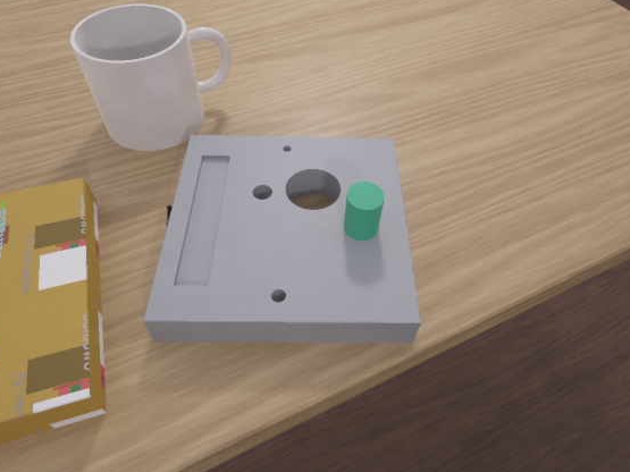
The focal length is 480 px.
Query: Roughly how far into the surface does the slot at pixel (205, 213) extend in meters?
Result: 0.004 meters
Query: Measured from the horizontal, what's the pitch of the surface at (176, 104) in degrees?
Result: 90°
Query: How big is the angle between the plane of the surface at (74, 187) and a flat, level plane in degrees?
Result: 0°
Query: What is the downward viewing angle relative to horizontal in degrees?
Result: 53°
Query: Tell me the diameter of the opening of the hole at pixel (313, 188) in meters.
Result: 0.043 meters
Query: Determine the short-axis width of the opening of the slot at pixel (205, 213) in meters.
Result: 0.022 meters
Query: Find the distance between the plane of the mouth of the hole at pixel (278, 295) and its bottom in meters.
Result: 0.012 meters
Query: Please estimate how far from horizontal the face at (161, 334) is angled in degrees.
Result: 90°
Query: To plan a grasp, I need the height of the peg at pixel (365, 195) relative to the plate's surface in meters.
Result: 0.034 meters
